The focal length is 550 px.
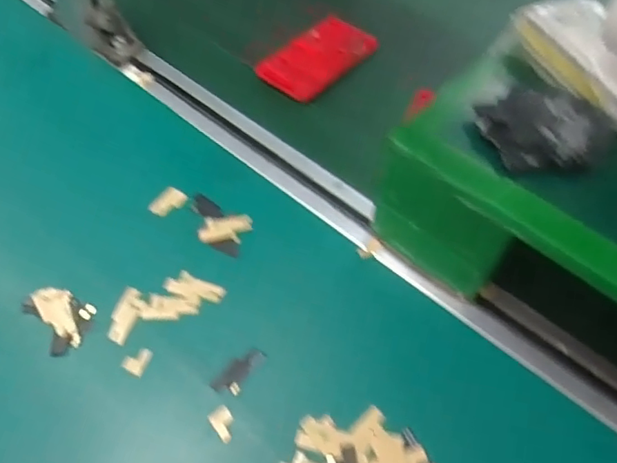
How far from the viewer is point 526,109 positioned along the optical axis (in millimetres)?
331

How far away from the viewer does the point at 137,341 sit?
37.1 cm

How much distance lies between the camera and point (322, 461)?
13.08 inches

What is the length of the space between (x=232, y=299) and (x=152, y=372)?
75 millimetres

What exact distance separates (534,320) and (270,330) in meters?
0.185

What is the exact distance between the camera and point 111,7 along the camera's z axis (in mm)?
519

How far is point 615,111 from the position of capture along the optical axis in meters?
0.336

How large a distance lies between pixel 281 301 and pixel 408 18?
41.3 centimetres

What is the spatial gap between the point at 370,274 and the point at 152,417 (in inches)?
7.18

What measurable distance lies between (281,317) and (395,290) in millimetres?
86

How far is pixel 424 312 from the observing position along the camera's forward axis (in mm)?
403

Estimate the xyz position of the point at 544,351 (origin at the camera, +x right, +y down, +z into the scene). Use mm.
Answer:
(161, 83, 384)

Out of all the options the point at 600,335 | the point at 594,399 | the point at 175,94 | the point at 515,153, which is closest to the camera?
the point at 515,153

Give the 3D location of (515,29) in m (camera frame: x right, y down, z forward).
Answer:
(0.141, -0.137, 0.383)

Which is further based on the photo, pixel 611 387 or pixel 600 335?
pixel 600 335

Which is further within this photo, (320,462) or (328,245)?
(328,245)

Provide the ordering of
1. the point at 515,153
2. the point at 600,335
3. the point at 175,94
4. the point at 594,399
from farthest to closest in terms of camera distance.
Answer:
the point at 175,94 → the point at 600,335 → the point at 594,399 → the point at 515,153

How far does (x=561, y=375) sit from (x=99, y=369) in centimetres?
30.9

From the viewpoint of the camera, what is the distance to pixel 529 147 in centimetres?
32.3

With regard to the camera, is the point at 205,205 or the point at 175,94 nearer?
the point at 205,205

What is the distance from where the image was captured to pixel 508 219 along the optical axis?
32.6cm

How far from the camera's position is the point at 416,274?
40.9cm

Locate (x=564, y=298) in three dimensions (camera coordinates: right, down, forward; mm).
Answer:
(195, 51, 428)
